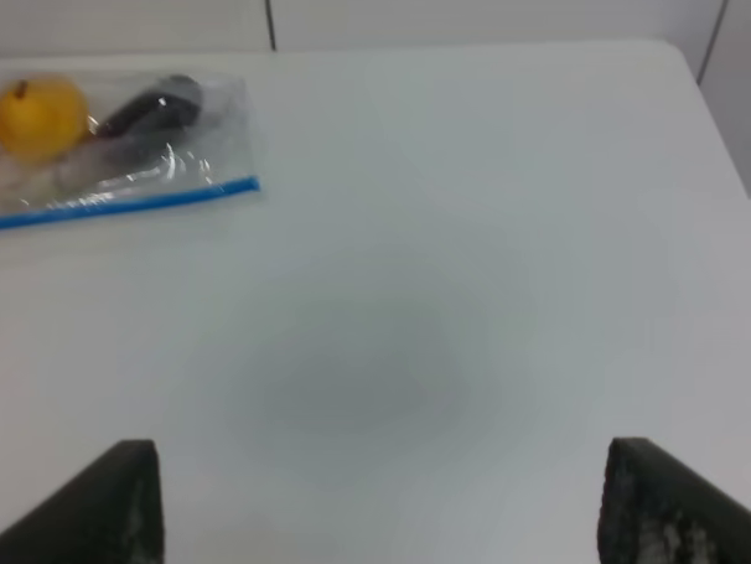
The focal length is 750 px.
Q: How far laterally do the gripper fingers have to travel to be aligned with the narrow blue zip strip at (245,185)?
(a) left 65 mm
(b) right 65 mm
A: (a)
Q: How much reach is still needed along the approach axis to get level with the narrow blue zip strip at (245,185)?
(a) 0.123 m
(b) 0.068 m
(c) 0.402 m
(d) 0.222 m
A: (c)
